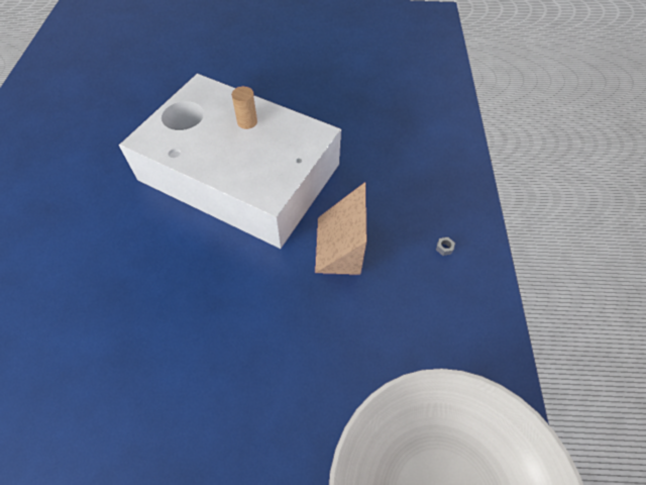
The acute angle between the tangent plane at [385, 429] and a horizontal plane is 40°.
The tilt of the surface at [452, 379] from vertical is 19°.
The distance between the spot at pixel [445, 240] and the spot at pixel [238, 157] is 23.2 centimeters.
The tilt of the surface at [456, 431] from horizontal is 29°.
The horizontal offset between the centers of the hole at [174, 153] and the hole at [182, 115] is 5.6 centimeters.
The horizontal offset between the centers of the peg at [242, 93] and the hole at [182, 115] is 7.3 centimeters.
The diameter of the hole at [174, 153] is 1.3 centimeters.
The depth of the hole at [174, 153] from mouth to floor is 0.4 centimeters.
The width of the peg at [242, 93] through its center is 2.2 centimeters.
